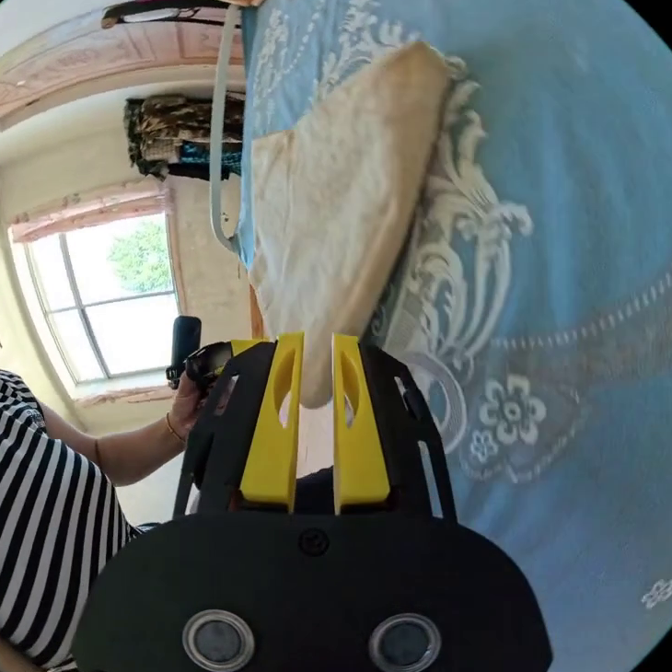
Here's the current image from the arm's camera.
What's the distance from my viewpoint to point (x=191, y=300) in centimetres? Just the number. 259.1
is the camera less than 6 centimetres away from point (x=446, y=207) no
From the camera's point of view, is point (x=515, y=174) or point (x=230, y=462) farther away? point (x=515, y=174)
